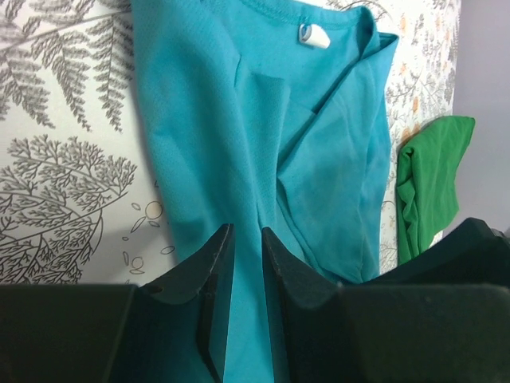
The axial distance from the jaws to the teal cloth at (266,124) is 6 centimeters.
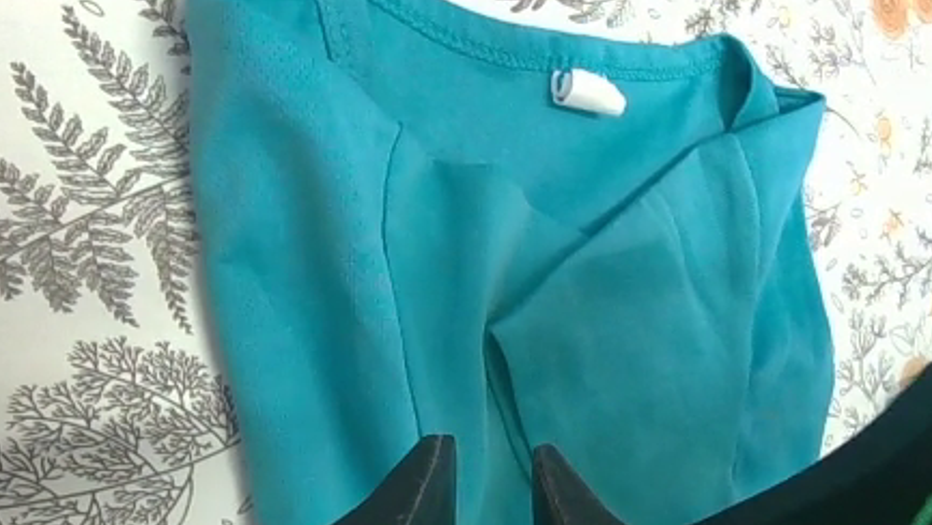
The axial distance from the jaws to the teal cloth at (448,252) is 10 centimeters.
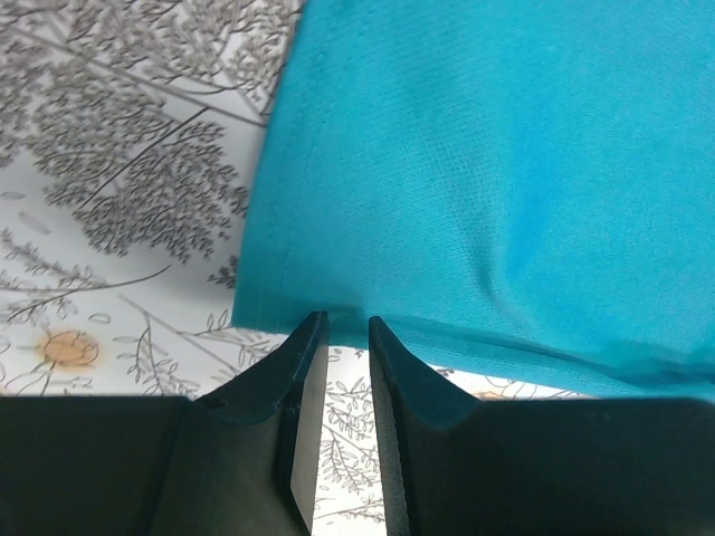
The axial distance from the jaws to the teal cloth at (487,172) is 3 centimeters.
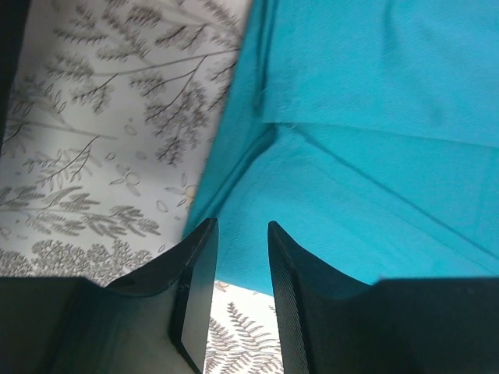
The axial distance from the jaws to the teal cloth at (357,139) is 5 centimeters.
